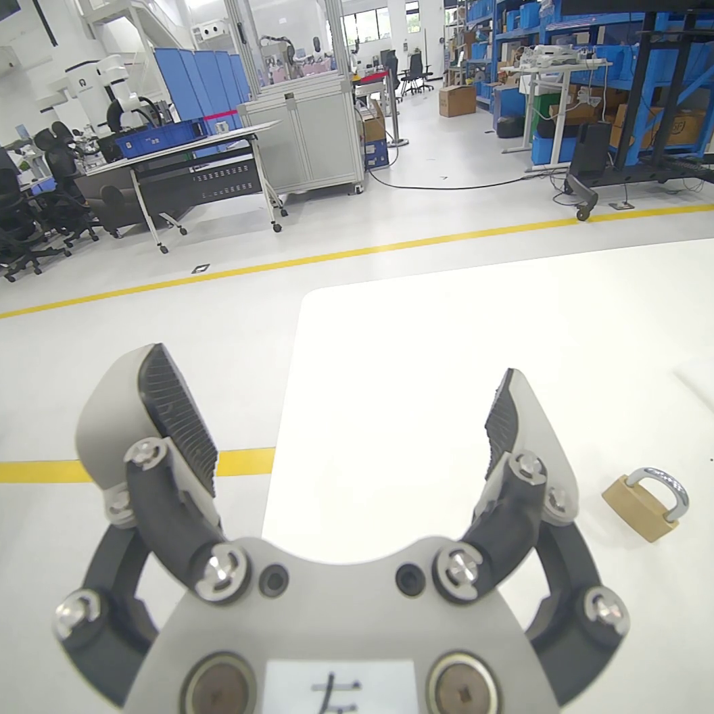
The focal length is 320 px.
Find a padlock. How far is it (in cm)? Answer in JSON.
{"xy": [649, 502], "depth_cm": 21.8}
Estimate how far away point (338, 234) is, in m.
2.44
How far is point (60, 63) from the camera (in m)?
4.54
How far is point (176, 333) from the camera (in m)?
1.85
